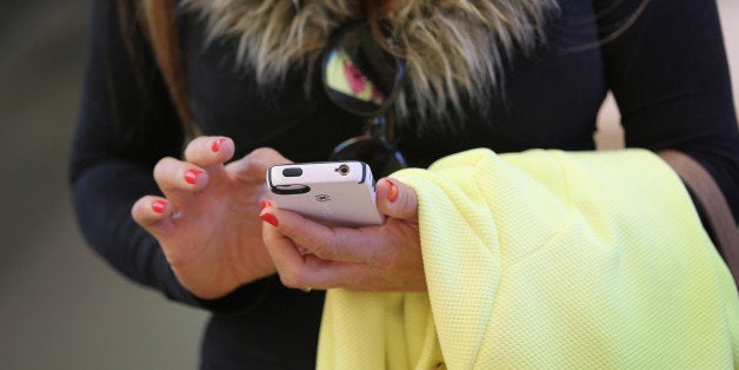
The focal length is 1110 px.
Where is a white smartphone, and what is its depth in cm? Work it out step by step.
Pixel: (326, 192)
Opposite edges: (267, 179), (374, 202)
Span in the image = √((374 − 267)² + (202 − 179)²) = 109 px
Real span ≈ 6.3 cm
Depth = focal length × real span ÷ span in the image = 1110 × 6.3 ÷ 109 = 64.2 cm
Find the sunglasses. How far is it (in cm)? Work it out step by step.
Pixel: (365, 94)
Opposite edges: (352, 24), (379, 177)
Span in the image = √((379 − 352)² + (177 − 24)²) = 155 px
Real span ≈ 11.1 cm
Depth = focal length × real span ÷ span in the image = 1110 × 11.1 ÷ 155 = 79.5 cm
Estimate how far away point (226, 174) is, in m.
0.739
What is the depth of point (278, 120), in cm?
82.4
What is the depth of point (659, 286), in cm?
69.3
